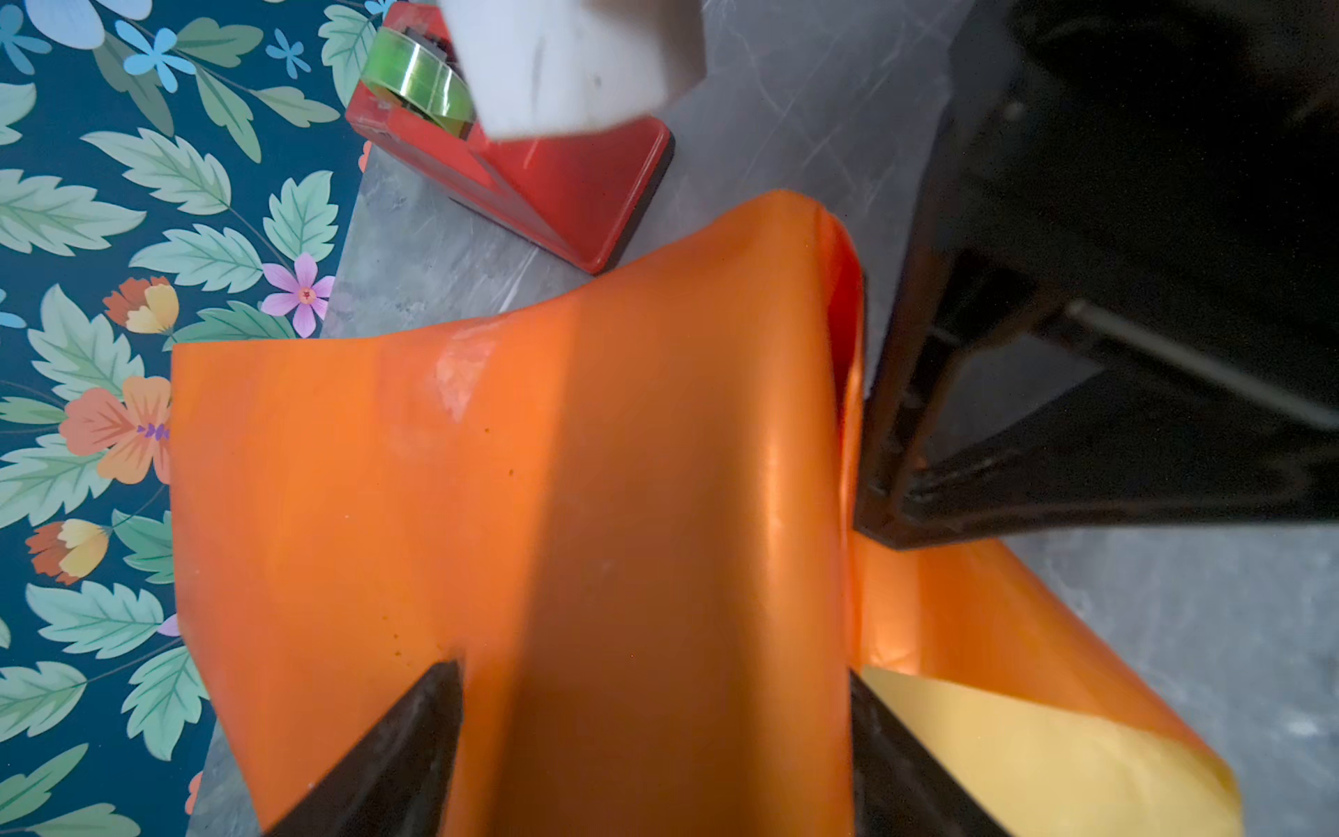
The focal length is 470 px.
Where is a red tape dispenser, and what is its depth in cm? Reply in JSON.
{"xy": [569, 190], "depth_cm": 17.1}
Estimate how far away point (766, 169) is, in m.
0.171
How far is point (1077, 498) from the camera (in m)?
0.077
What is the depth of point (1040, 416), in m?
0.089
